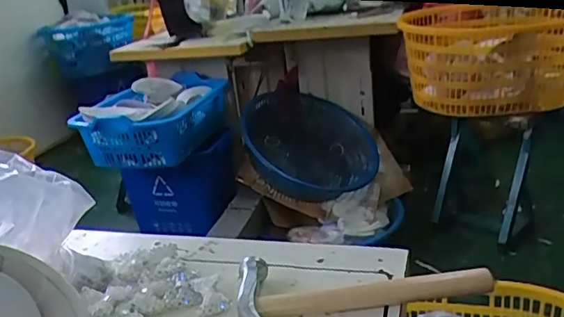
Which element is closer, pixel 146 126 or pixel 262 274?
pixel 262 274

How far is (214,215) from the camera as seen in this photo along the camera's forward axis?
6.062 ft

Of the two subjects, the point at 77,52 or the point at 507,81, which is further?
the point at 77,52

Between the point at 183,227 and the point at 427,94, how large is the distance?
953mm

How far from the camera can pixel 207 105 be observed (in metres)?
1.726

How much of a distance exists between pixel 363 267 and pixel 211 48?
1.297 m

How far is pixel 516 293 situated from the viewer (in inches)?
46.86

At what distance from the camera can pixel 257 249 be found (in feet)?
1.959

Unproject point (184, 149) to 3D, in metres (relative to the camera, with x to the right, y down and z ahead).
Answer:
(-0.304, -0.027, 1.649)

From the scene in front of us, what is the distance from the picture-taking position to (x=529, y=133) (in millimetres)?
1943

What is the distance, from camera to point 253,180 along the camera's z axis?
177.3 cm

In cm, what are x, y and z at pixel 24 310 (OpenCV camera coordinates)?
(-20.7, 12.3, 42.7)

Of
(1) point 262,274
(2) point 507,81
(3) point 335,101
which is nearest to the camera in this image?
(1) point 262,274

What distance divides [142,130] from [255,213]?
46.8cm

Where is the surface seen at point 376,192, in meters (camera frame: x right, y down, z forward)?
(0.336, 0.123, 1.891)

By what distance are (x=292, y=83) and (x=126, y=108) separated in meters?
0.694

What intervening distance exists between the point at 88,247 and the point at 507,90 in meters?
1.440

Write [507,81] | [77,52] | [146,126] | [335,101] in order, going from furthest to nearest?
1. [77,52]
2. [335,101]
3. [507,81]
4. [146,126]

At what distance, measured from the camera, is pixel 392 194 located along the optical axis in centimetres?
211.0

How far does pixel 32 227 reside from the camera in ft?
1.687

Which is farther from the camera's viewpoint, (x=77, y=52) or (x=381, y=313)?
(x=77, y=52)

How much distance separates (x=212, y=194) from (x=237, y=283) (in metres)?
1.278

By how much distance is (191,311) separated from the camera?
0.514 m
